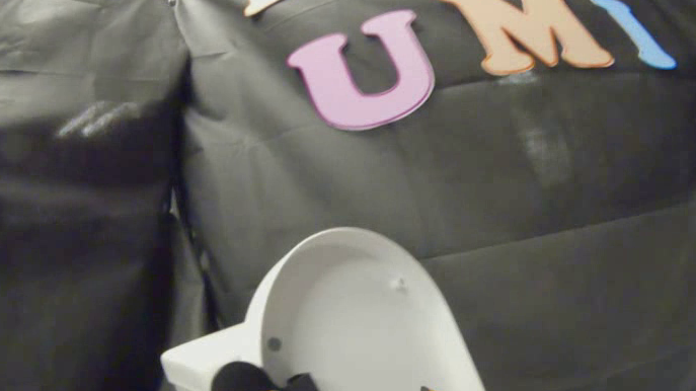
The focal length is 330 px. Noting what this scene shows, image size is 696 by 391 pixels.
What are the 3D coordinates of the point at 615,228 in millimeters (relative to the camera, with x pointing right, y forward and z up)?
(509, 484, -34)

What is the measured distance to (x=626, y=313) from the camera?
0.44 meters

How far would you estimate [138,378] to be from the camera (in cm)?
38.5

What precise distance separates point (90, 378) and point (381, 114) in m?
0.75

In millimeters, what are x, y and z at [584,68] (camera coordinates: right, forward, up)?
(472, 513, 346)

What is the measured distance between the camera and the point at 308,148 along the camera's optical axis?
71.9cm

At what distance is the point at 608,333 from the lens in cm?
44.8

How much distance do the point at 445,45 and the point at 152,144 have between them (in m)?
0.66

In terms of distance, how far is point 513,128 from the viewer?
0.57 metres

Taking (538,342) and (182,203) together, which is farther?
(182,203)

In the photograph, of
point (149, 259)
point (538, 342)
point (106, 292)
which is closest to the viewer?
point (106, 292)

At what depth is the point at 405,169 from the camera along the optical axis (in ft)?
2.11

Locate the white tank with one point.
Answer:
(200, 368)

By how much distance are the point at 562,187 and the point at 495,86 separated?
255mm

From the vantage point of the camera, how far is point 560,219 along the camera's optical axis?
0.53 metres

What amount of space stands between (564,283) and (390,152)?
0.45 m

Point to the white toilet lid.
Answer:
[362,318]

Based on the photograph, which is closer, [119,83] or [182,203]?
[119,83]

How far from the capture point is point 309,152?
717 mm
